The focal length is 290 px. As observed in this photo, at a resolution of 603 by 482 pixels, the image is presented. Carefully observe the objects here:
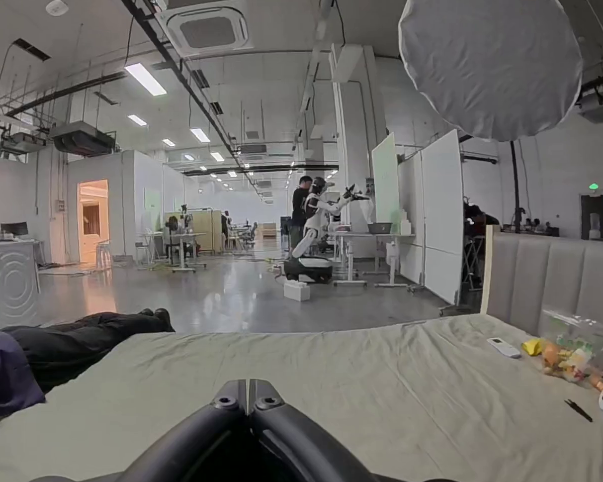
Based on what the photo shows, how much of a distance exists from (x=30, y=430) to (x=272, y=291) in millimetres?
3427

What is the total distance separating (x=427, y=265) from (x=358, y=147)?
341.3 centimetres

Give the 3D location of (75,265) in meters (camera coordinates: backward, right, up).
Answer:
(-5.318, -5.321, -0.532)

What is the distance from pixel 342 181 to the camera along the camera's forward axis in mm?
6125

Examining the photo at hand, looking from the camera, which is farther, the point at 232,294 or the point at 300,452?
the point at 232,294

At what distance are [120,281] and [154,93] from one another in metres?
3.505

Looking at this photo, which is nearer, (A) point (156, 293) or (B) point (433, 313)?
(B) point (433, 313)

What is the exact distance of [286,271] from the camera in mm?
4087

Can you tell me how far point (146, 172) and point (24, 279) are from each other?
18.448 ft

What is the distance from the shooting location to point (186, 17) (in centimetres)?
238.8

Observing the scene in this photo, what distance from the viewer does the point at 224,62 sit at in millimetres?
5756

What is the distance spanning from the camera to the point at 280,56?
5728 mm

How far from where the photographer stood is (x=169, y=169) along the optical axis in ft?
23.439

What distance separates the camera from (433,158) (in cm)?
310.3

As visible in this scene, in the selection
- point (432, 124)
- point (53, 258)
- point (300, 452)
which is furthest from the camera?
point (432, 124)

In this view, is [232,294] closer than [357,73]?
Yes

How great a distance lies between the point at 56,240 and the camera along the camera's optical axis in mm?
5347

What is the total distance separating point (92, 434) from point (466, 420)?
0.765 metres

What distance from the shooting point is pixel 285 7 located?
4.092 metres

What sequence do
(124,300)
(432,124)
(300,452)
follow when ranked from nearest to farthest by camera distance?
(300,452) → (124,300) → (432,124)

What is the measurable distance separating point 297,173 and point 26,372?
7.386 metres

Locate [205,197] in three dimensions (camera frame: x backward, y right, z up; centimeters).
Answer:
(-733.1, -254.3, 119.0)

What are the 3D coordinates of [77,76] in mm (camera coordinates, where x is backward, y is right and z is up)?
(-4096, -4481, 3657)
